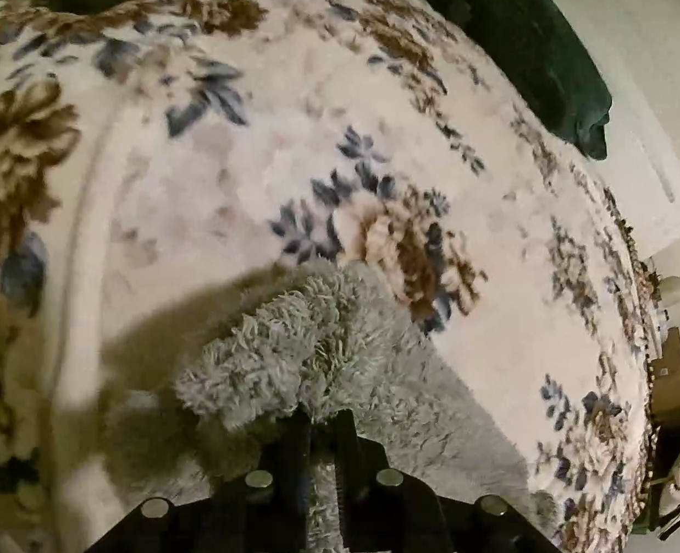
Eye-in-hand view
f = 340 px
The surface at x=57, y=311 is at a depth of 0.14 m.
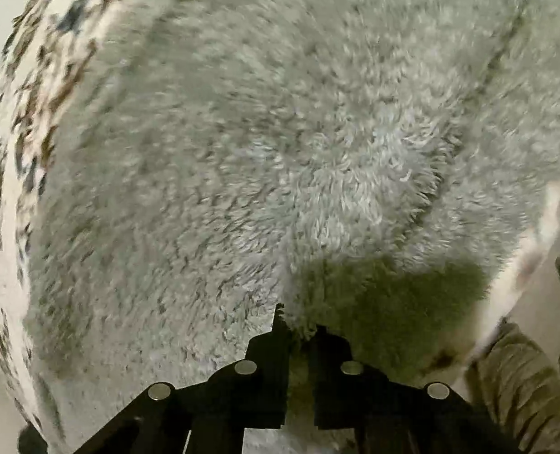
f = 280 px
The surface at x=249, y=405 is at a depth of 0.06 m.
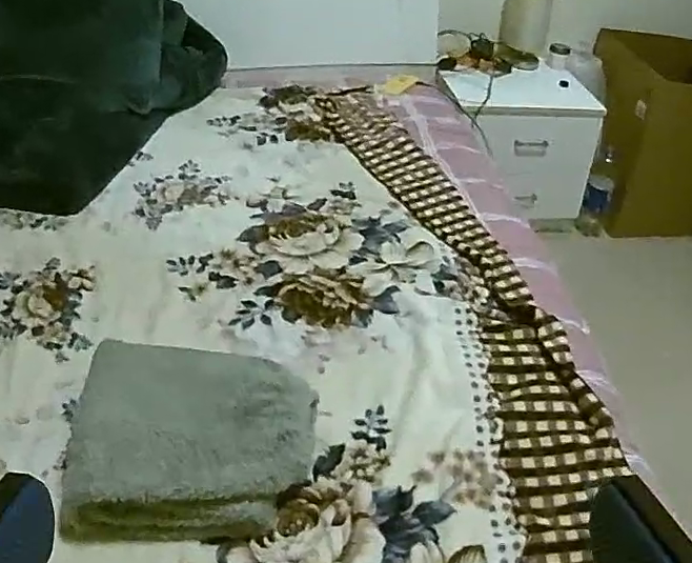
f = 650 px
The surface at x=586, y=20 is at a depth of 1.89 m.
